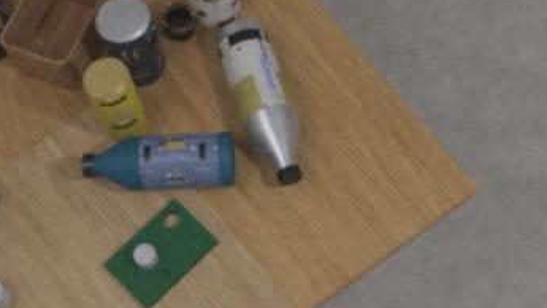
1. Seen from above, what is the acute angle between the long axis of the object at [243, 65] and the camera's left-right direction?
about 72 degrees
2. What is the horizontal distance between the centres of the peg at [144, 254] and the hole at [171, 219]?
about 0.055 m
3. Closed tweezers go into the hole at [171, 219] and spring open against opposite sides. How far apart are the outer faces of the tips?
about 0.020 m
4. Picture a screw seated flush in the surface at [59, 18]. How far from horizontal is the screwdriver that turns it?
about 89 degrees
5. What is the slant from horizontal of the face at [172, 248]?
about 0 degrees
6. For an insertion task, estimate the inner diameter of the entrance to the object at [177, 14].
about 0.037 m
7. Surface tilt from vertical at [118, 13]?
about 90 degrees
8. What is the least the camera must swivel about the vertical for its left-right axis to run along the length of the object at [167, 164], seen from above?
about 2 degrees
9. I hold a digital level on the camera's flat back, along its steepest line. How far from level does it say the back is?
about 24 degrees
